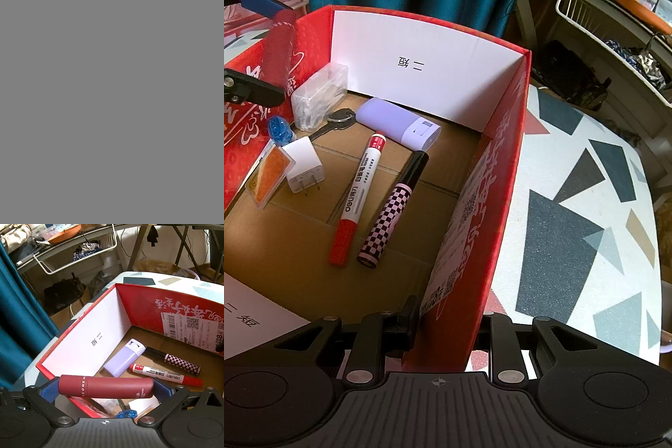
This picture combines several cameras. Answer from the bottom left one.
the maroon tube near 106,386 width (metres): 0.02
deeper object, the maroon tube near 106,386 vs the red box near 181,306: red box
